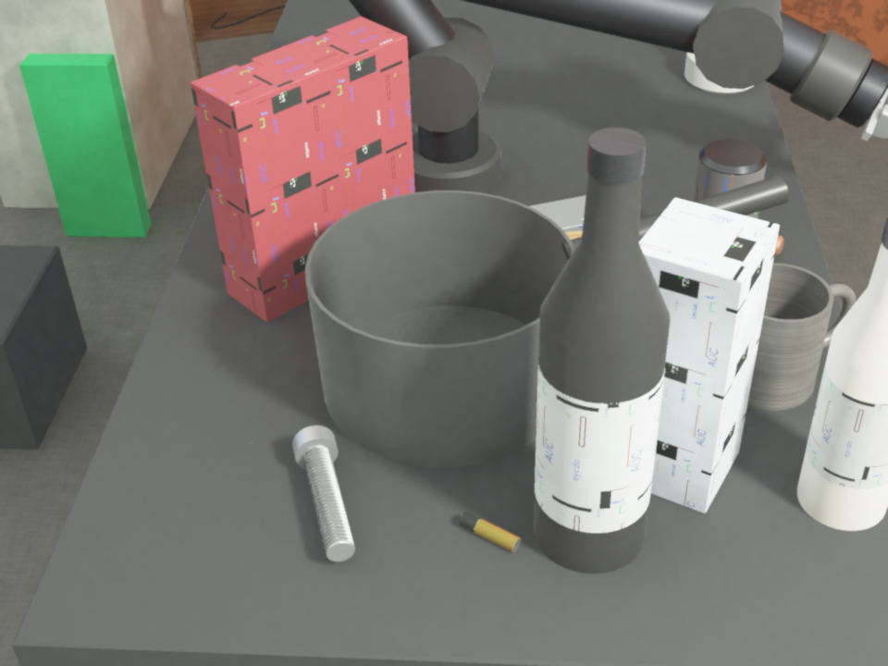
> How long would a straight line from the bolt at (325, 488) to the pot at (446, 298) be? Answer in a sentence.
The 3D distance between the bolt at (325, 488) and the pot at (446, 298) comes to 0.248 m.
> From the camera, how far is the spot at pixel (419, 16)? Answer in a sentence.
Seen from the camera, the spot at pixel (419, 16) lies at a depth of 1.048 m.
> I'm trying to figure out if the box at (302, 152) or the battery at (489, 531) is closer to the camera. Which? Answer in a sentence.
Checking the box at (302, 152) against the battery at (489, 531), the one with less depth is the battery.
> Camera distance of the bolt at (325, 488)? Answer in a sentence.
Along the camera's viewing axis, the bolt at (325, 488) is 0.804 m out.
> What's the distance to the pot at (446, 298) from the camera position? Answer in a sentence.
By my estimate, the pot at (446, 298) is 0.993 m from the camera.
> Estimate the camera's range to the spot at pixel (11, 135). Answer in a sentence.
Seen from the camera, the spot at pixel (11, 135) lies at a depth of 2.492 m.
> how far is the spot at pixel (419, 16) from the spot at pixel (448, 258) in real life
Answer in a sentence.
The segment joining the spot at pixel (448, 258) and the spot at pixel (419, 16) has a length of 0.238 m.
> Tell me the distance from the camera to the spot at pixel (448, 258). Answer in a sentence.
The camera is separated from the spot at pixel (448, 258) by 0.969 m.
